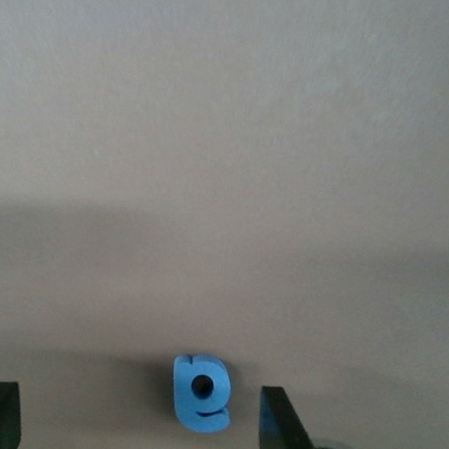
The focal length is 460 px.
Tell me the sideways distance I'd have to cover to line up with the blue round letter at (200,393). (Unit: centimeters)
right 2.4
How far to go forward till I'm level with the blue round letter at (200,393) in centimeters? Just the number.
3.1
